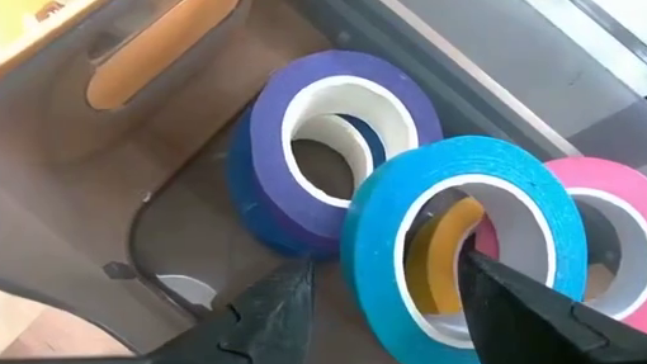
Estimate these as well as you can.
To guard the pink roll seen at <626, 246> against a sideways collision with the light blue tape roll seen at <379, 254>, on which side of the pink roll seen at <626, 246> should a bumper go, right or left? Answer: left
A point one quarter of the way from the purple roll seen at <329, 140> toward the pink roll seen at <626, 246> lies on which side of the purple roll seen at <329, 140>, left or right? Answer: right
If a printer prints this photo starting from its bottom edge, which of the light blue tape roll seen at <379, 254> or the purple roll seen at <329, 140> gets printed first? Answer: the light blue tape roll
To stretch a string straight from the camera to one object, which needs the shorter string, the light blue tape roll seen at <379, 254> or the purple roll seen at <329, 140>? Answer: the light blue tape roll
